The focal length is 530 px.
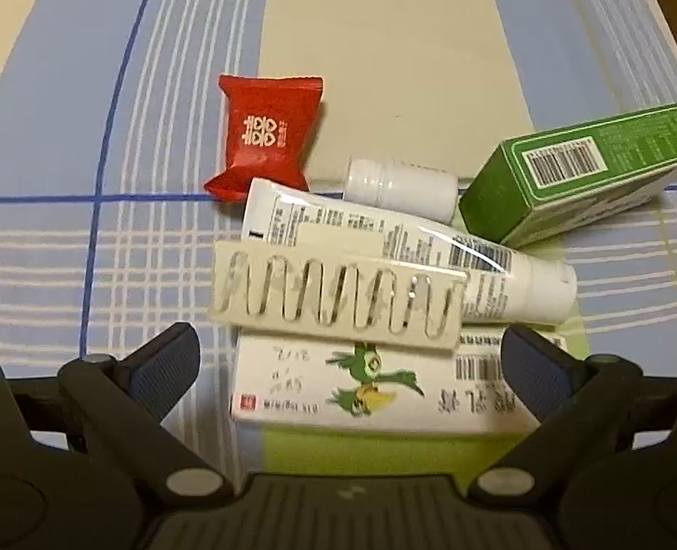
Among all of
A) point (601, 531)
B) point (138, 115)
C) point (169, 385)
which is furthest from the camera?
point (138, 115)

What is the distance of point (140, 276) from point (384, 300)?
107 millimetres

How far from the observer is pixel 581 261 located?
0.24m

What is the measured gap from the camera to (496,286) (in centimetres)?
20.8

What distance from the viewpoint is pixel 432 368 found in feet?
0.62

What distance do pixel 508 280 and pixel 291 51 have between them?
0.540 feet

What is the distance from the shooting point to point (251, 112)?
218 millimetres

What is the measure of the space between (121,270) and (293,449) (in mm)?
103

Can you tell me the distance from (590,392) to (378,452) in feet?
0.41

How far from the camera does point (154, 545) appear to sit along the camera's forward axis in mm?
52

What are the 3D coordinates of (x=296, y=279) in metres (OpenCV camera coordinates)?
(-0.014, 0.002, 0.171)

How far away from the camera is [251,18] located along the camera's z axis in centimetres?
27.1

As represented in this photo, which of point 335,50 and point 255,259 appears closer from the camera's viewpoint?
point 255,259

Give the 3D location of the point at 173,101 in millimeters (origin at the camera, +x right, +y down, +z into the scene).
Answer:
(-83, -85, 246)

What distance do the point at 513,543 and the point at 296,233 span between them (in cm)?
17.1

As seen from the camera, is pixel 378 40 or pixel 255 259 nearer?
pixel 255 259

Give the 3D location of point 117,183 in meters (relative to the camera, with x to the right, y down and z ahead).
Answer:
(-0.102, -0.040, 0.227)

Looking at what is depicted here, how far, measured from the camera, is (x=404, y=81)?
267 millimetres

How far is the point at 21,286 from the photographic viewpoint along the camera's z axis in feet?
0.67

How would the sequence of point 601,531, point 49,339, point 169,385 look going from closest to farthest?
point 601,531 → point 169,385 → point 49,339

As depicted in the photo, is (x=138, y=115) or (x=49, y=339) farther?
(x=138, y=115)

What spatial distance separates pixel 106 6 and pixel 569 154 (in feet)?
0.87

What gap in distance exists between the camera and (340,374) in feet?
0.61
